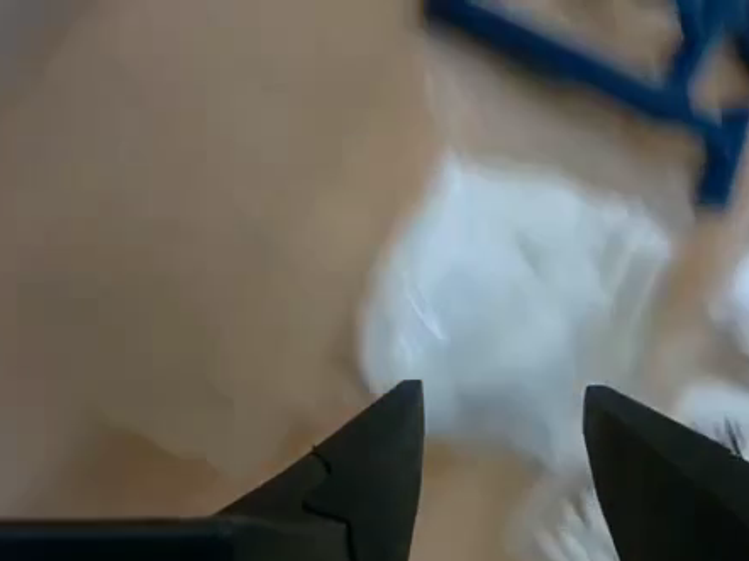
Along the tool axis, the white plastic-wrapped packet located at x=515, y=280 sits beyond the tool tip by 0.050 metres.
